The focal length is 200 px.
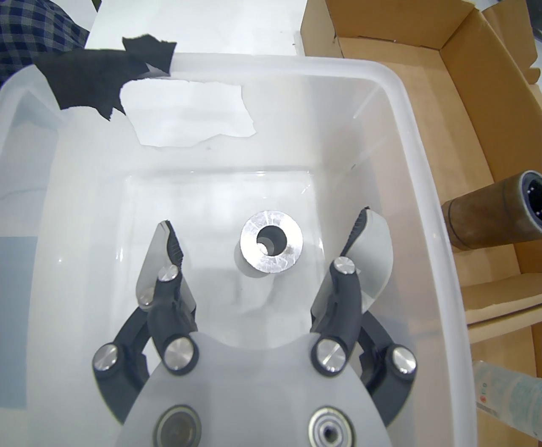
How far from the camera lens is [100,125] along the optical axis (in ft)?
0.394

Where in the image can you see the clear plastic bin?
(420,177)

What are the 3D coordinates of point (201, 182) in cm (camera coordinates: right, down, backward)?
(-5.5, -3.0, -18.1)

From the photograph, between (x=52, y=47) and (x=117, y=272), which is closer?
(x=117, y=272)

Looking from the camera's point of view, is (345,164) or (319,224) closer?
(345,164)

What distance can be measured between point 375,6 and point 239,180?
10.12 inches

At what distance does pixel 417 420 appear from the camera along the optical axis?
0.080 m

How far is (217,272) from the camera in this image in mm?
164

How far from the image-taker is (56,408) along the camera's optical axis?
12.7 cm

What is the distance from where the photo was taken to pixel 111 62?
0.088 m

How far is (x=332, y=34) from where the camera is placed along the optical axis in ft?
0.510

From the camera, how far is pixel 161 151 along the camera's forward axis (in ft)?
0.501

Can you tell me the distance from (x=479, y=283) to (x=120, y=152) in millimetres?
333

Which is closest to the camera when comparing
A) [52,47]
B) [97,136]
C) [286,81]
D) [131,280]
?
[286,81]

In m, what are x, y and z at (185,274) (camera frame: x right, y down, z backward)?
(-0.061, 0.046, -0.161)

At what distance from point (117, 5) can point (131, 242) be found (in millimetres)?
318

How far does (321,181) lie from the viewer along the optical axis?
7.18 inches

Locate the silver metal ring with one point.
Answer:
(271,263)

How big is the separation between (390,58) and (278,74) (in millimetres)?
246
